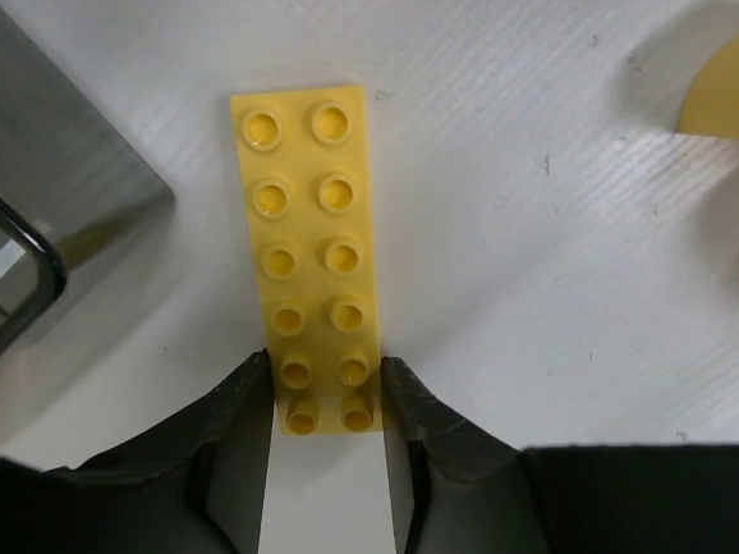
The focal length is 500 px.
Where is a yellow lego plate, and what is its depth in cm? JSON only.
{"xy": [301, 141], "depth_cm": 11.9}
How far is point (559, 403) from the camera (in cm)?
15.4
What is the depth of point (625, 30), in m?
0.114
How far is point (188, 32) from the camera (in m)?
0.117
